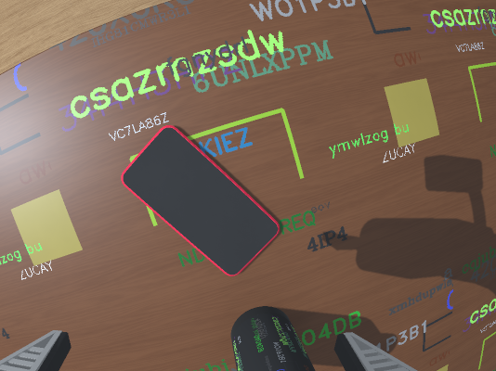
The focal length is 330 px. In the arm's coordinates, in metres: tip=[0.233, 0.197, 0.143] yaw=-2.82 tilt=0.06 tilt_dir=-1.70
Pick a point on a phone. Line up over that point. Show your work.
Phone: at (200, 200)
Where the gripper would land: (197, 215)
Error right in the image: about 0.002 m
Error up in the image: about 0.013 m
Image right, in the arm's axes = (cos(yaw), sin(yaw)) = (cos(-2.82), sin(-2.82)) = (-0.949, -0.316)
Image up, in the arm's axes = (-sin(yaw), cos(yaw)) = (0.316, -0.949)
Move = error right * image right + error up * image up = 0.002 * (-0.949, -0.316) + 0.013 * (0.316, -0.949) = (0.002, -0.013) m
Goal = tip + move = (0.233, 0.197) + (0.002, -0.013) = (0.235, 0.184) m
Distance to move = sqrt(0.002^2 + (-0.013)^2) = 0.013 m
Lined up before moving (within 0.02 m)? 0.013 < 0.02, so yes
